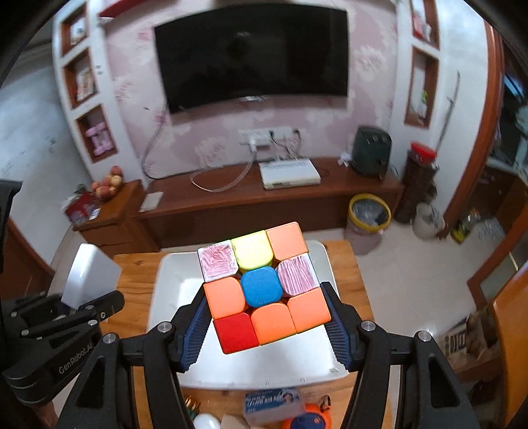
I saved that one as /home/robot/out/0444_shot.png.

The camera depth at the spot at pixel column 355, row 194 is 110.5 centimetres.
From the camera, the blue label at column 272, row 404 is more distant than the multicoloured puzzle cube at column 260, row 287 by 12.0 centimetres.
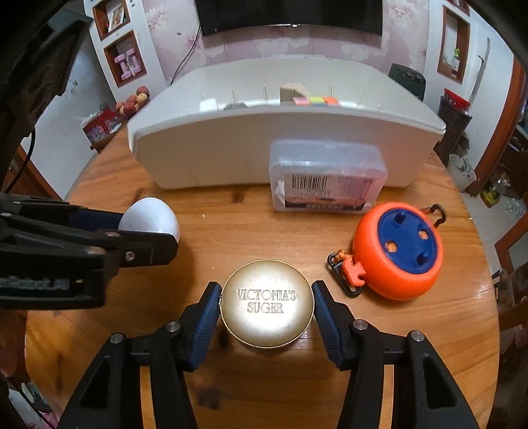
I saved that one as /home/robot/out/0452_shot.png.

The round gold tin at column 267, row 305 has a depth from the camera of 9.9 centimetres.
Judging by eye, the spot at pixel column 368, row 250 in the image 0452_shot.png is 11.8 centimetres from the camera.
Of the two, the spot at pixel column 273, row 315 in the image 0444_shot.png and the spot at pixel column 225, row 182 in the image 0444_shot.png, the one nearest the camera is the spot at pixel column 273, row 315 in the image 0444_shot.png.
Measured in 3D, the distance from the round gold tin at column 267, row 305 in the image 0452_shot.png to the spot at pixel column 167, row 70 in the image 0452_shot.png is 156.3 centimetres.
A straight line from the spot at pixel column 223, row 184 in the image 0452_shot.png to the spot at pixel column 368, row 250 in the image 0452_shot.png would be 14.5 centimetres long.
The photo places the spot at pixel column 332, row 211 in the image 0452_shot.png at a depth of 17.2 centimetres.
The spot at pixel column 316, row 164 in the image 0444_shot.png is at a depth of 126.0 centimetres.
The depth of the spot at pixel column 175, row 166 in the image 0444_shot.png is 127.5 centimetres.
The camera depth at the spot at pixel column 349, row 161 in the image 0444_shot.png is 124.7 centimetres.
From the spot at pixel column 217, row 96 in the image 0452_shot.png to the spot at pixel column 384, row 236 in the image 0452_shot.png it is 35.6 centimetres.
